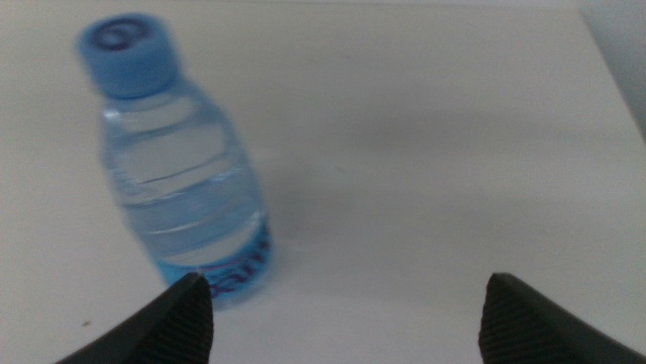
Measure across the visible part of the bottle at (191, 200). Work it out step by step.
Physical size ≈ 15.7 cm
Opposite edges: (107, 19), (238, 301)
Apparent size = √((238 - 107)² + (301 - 19)²) = 311 px
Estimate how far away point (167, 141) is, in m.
0.172
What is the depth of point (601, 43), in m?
0.479
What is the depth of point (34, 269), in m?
0.283
